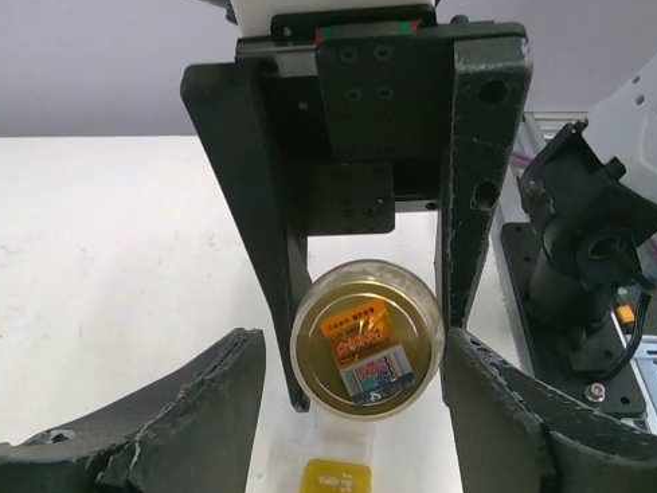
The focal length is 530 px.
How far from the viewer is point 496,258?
0.468 meters

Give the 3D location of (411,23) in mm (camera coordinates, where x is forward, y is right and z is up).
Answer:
(156, 24, 65)

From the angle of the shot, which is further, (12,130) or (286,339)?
(12,130)

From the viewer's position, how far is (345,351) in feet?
0.464

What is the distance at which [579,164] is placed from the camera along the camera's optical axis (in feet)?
1.062

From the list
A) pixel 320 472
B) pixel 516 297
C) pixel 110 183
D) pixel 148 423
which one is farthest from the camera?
pixel 110 183

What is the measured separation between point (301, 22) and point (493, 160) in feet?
0.234

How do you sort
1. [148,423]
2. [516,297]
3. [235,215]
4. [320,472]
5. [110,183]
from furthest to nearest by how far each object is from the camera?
[110,183] > [516,297] > [320,472] > [235,215] > [148,423]

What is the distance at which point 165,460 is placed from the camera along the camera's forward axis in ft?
0.256

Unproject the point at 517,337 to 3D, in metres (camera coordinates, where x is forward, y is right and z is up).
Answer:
(0.405, 0.149, -0.072)

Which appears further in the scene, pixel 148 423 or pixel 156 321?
pixel 156 321

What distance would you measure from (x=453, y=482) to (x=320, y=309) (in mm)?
237

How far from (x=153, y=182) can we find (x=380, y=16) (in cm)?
45.4

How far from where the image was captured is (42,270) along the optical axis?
477 millimetres

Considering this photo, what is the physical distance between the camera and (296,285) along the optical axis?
18.9 cm

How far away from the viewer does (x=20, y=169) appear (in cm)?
59.1

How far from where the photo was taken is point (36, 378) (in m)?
0.396

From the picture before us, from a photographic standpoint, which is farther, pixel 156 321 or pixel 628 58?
pixel 628 58

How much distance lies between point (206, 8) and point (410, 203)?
0.451m

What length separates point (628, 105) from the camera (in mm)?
305

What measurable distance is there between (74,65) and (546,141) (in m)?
0.547

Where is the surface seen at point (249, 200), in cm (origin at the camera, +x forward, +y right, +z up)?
(17.5, -2.6, 1.5)

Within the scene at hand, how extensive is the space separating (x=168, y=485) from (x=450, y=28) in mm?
139
